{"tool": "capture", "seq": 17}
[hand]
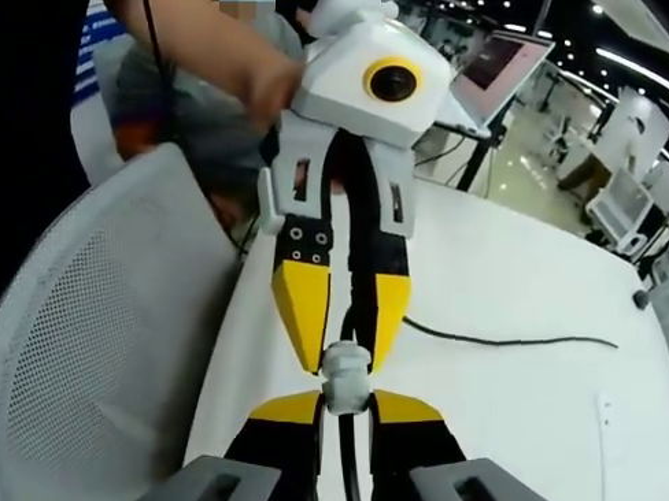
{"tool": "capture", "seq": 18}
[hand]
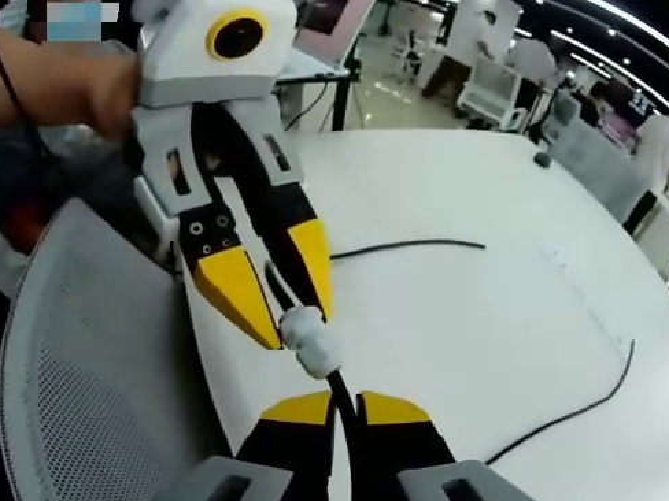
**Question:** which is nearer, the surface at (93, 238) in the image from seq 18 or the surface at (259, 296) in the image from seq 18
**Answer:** The surface at (259, 296) in the image from seq 18.

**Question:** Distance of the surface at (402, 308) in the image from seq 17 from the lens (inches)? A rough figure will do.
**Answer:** 5 inches.

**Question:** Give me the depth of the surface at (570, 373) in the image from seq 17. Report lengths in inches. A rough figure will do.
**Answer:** 12 inches.

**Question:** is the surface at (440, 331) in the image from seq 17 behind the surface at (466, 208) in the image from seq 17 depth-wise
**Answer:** No.

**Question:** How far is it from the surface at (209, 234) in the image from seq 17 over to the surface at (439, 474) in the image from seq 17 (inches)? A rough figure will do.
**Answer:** 13 inches.

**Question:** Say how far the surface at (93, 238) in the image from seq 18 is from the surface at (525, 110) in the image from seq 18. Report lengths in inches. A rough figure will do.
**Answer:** 117 inches.

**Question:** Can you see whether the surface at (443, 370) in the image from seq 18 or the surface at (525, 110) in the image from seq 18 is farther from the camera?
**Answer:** The surface at (525, 110) in the image from seq 18.

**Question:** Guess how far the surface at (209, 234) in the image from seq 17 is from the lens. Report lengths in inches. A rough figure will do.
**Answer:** 12 inches.

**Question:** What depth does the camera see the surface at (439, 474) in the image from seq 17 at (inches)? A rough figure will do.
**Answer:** 2 inches.

